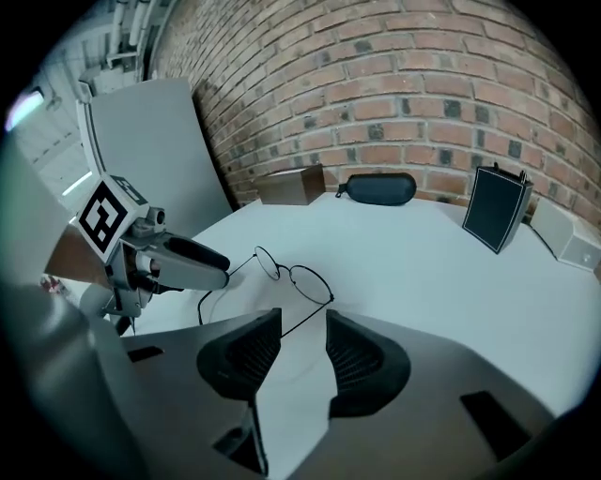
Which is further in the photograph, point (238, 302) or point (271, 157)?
point (271, 157)

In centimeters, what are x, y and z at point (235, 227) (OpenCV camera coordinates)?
(-20.4, -4.1, 39.5)

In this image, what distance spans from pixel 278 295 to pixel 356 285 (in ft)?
0.333

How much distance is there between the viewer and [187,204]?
55.9 centimetres

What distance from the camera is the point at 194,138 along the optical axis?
1.642ft

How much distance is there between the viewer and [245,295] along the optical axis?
0.189 meters

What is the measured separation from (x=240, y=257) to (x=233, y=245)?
6.4 cm

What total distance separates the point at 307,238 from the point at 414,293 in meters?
0.193

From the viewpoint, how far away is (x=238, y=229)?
1.238 feet

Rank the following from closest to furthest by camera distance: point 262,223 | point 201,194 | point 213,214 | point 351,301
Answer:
1. point 351,301
2. point 262,223
3. point 201,194
4. point 213,214

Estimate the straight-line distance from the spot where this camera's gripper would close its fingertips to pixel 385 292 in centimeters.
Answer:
11.1

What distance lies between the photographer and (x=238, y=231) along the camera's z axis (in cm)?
36.7

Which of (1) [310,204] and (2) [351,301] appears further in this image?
(1) [310,204]

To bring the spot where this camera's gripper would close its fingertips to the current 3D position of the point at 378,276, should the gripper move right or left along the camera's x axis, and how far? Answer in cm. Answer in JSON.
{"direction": "right", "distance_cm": 10.4}

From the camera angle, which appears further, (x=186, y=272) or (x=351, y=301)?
(x=351, y=301)

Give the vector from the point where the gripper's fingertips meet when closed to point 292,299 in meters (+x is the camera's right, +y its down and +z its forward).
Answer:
(-0.007, 0.021, 0.064)

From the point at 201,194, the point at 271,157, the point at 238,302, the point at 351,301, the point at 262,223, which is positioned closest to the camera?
the point at 351,301

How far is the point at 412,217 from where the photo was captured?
0.818 ft

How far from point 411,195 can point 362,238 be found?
6.41 inches

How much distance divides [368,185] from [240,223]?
1.195 feet

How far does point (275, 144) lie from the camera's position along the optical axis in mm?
459

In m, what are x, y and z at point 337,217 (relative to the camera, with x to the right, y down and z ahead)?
(0.075, -0.054, 0.308)

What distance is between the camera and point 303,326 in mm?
140

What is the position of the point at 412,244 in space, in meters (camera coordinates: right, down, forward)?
(0.173, 0.005, 0.193)

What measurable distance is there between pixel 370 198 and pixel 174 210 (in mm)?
782

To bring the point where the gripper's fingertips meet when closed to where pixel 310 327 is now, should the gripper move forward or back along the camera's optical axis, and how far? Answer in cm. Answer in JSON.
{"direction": "forward", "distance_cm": 3.1}

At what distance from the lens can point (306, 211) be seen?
1.209 feet
